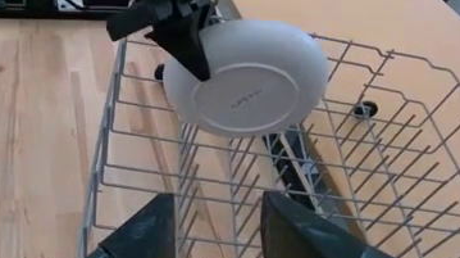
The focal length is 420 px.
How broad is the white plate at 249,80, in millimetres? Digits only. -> 188
